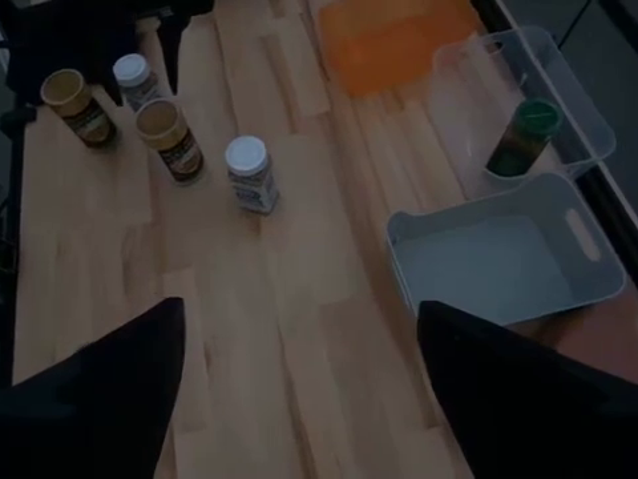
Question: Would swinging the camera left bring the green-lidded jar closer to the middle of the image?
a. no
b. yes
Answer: a.

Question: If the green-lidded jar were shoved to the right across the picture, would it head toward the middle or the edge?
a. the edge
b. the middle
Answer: a.

